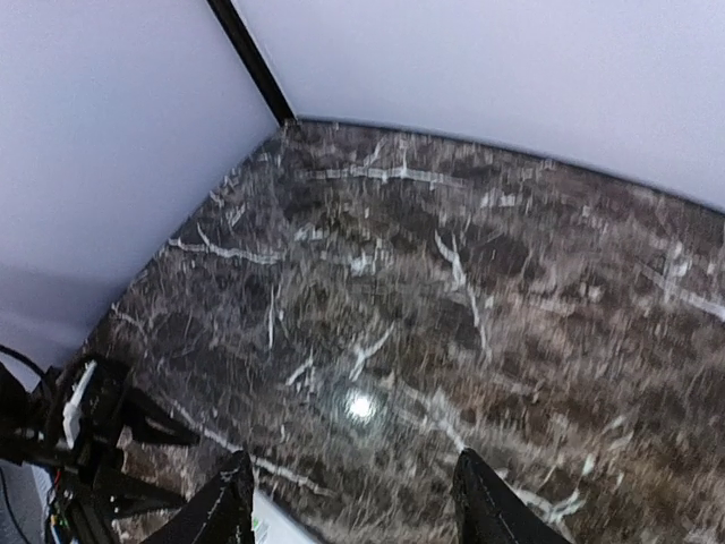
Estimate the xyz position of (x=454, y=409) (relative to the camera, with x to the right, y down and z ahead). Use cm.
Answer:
(9.1, 12.0, 32.0)

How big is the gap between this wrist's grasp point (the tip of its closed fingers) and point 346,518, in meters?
0.256

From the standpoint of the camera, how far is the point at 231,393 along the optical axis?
41.3 cm

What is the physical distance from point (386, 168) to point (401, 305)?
0.781 feet

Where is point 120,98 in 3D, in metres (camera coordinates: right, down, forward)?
(-0.407, -0.308, 0.552)

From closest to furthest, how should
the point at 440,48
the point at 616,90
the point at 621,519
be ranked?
the point at 621,519 < the point at 616,90 < the point at 440,48

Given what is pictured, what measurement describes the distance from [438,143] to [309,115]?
34.1 cm

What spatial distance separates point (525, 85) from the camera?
0.416 meters

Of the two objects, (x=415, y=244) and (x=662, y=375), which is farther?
(x=415, y=244)

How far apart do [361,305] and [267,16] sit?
1.825 feet

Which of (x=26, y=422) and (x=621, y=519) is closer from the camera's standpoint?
(x=621, y=519)

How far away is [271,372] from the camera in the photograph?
411mm

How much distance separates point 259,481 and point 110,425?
15.4 cm

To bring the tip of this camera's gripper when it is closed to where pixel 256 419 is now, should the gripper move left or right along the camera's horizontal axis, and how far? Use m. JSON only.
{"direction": "left", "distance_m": 0.101}

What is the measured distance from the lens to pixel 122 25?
50.1 cm

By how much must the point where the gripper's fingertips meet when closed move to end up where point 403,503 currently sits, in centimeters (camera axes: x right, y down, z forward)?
(4.3, 14.1, 19.1)

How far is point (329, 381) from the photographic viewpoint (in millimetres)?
381

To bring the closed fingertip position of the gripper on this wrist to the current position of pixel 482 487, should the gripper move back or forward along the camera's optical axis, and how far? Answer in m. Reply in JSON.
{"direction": "back", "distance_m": 0.022}

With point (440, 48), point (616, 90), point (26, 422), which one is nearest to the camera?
point (26, 422)

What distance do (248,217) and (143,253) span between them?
9.73 inches

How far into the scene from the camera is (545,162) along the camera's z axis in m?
0.451

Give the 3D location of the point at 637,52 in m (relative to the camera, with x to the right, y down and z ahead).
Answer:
(0.299, -0.230, 0.284)

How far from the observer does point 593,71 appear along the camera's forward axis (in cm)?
33.9

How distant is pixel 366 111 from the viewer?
647 millimetres

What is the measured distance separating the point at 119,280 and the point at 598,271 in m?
0.752

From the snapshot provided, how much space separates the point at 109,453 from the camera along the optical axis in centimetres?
26.2
